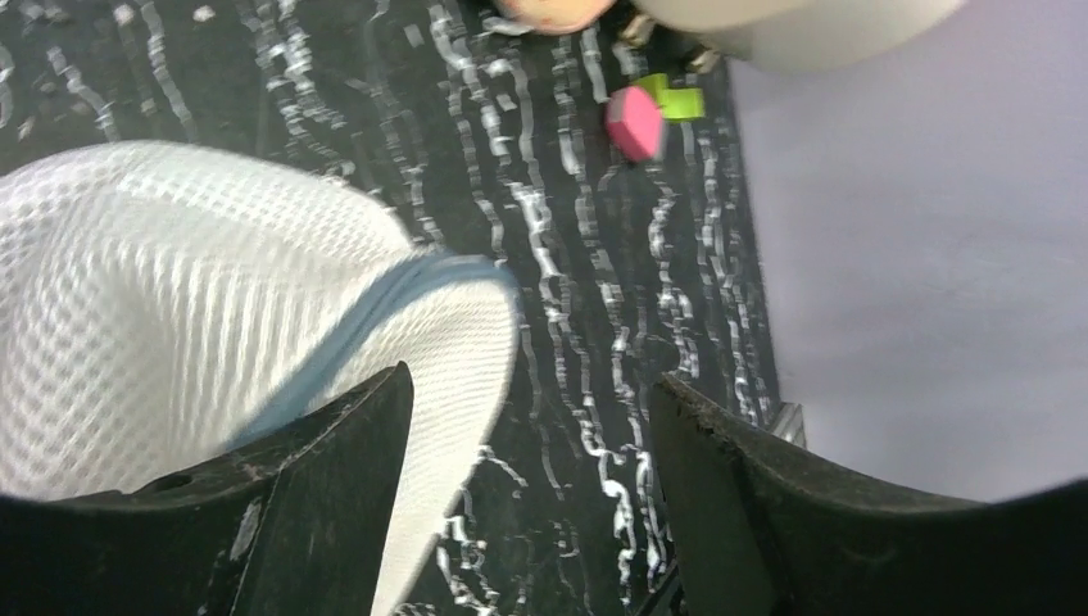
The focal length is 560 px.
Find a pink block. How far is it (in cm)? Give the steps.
Position in the image: (633, 121)
Edges: (635, 86), (635, 161)
Size in pixels = 161 - 86 = 75 px
True size ≈ 5.4 cm
Depth = focal length · true size / size in pixels = 560 · 5.4 / 75 = 40.3 cm
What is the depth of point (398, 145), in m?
0.269
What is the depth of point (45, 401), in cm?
13.3
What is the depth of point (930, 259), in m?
0.589
